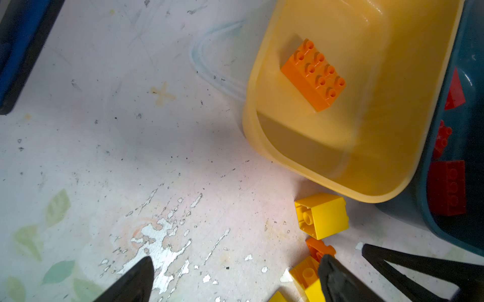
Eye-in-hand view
Give the depth of the orange block at x=308, y=70 relative to the camera. Give it in mm.
=> About 172 millimeters from the camera.
Give the true size of the orange block at x=308, y=70 along its longest axis. Give it in mm.
=> Approximately 62 millimeters.
Please report the distance between the lens and the yellow tub at x=353, y=146. Give it in mm.
=> The yellow tub at x=353, y=146 sits about 205 millimeters away.
